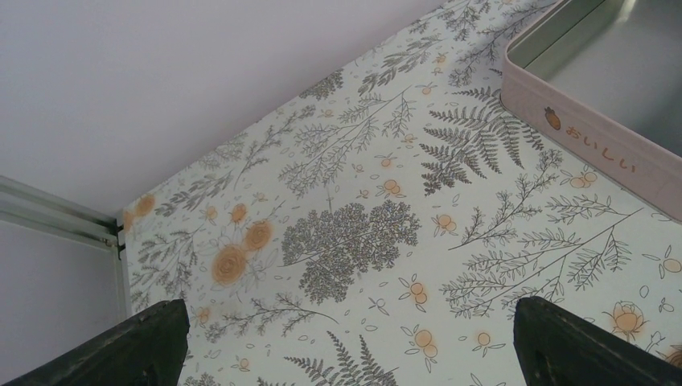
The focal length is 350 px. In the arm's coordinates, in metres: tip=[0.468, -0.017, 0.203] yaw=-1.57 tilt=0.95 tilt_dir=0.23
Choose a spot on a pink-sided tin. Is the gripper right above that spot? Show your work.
Pink-sided tin: at (593, 75)
Spot straight below the gripper: (433, 351)
Error right in the picture: about 0.169 m
Error up in the picture: about 0.221 m
Picture right, in the arm's axes = (cos(yaw), sin(yaw)) = (cos(-1.57), sin(-1.57)) = (0.001, -1.000)
Picture up, in the arm's axes = (-sin(yaw), cos(yaw)) = (1.000, 0.001)
Move = error right * picture right + error up * picture up = 0.169 * (0.001, -1.000) + 0.221 * (1.000, 0.001) = (0.221, -0.169) m
Goal = tip + move = (0.468, -0.017) + (0.221, -0.169) = (0.689, -0.186) m
Distance to move = sqrt(0.221^2 + (-0.169)^2) = 0.278 m
Lined up (within 0.02 m)? 0.278 >= 0.02, so no
